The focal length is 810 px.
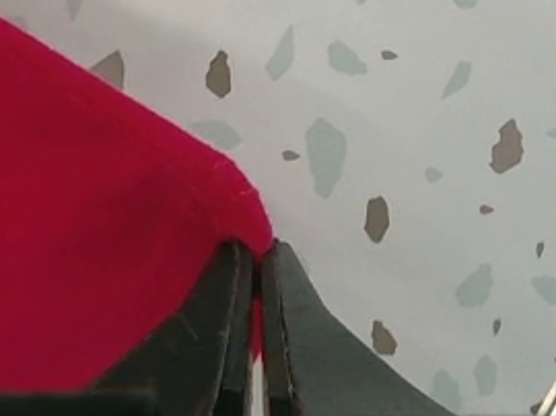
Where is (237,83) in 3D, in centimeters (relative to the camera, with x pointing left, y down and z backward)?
(1.1, -3.4, -22.2)

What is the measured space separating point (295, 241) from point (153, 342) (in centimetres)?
14.2

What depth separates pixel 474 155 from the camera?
10.01 inches

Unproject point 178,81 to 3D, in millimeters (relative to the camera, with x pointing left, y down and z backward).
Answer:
(27, -34, -215)

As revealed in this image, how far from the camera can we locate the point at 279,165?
0.757 ft

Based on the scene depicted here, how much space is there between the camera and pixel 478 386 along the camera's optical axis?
0.888ft

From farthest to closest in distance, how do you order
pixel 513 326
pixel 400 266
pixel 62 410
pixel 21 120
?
pixel 513 326 > pixel 400 266 > pixel 21 120 > pixel 62 410

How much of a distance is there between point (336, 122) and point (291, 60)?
0.023 meters

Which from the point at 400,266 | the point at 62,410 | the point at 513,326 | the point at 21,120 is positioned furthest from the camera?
the point at 513,326

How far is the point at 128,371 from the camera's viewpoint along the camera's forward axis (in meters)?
0.088

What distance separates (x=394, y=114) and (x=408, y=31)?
0.025 meters

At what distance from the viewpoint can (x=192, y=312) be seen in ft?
0.352

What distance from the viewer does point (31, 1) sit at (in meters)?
0.198

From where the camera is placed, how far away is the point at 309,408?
0.248ft

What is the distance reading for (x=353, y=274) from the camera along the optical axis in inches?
9.67

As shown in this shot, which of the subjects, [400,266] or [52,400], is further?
[400,266]

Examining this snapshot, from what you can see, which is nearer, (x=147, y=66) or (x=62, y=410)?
(x=62, y=410)

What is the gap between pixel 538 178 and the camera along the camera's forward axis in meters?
0.265

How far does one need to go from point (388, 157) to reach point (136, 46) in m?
0.082

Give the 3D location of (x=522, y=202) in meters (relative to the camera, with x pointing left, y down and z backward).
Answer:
(-0.079, -0.002, -0.264)

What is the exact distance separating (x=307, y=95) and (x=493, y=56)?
0.209 feet

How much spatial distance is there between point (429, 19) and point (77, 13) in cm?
10.3
